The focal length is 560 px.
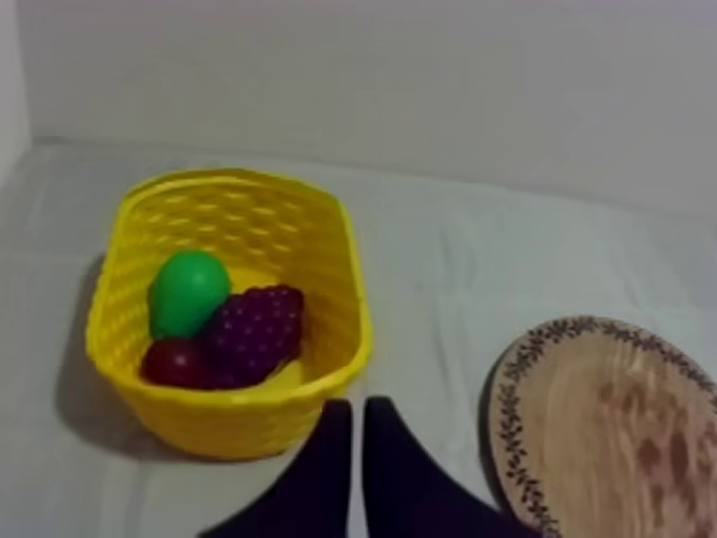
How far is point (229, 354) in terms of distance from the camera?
1.323ft

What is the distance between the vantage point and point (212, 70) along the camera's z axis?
611mm

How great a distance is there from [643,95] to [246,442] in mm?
639

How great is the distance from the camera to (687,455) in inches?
17.67

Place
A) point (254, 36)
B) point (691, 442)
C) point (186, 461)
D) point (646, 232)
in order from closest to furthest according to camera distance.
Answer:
point (186, 461) < point (691, 442) < point (254, 36) < point (646, 232)

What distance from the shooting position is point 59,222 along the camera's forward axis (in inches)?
21.29

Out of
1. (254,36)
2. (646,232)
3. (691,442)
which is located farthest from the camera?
(646,232)

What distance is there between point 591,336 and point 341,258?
0.29 metres

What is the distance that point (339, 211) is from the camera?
1.462 feet

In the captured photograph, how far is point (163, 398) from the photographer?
0.30 metres

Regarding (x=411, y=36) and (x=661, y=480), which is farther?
(x=411, y=36)

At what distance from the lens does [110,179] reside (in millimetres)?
604

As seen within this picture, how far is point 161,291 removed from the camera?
43.0 cm

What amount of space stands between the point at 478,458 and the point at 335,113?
1.420 feet

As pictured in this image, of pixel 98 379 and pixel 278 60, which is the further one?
pixel 278 60

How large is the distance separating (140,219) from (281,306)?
0.456ft

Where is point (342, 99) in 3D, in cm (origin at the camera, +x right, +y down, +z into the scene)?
(-1.8, -20.4, 64.5)

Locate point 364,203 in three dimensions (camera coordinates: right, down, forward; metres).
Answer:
(0.007, -0.077, 0.654)

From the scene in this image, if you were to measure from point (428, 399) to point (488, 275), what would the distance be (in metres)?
0.19

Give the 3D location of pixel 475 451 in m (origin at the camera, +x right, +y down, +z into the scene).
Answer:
(0.097, 0.150, 0.431)

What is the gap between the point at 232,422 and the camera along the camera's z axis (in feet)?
1.06

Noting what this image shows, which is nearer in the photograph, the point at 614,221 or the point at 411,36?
the point at 411,36

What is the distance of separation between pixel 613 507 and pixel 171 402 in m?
0.36
